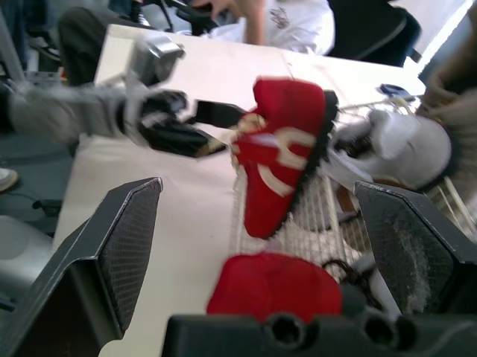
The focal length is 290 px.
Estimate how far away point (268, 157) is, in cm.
23.1
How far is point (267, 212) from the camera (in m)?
0.260
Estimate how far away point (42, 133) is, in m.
0.329
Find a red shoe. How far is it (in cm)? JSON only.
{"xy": [277, 154], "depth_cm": 22.8}
